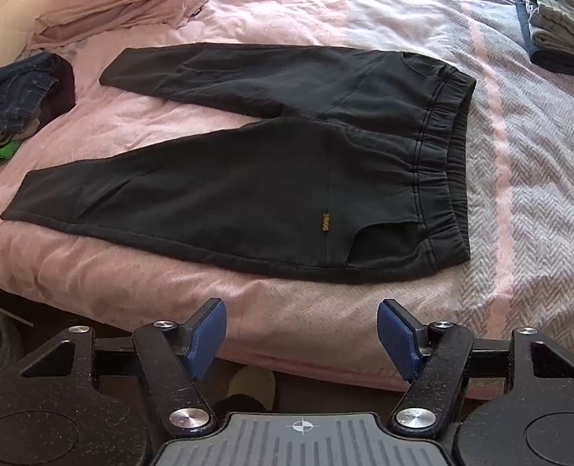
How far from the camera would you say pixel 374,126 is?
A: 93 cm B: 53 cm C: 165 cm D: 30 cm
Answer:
B
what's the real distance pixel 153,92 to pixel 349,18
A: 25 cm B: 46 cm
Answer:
B
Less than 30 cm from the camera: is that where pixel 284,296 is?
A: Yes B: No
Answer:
B
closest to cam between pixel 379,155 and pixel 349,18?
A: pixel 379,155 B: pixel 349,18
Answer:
A
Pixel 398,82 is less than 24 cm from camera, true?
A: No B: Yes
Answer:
A
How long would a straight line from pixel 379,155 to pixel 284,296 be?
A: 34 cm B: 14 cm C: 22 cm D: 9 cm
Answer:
C
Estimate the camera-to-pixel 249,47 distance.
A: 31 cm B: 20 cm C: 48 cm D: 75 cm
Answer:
D
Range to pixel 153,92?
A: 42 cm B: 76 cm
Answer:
B
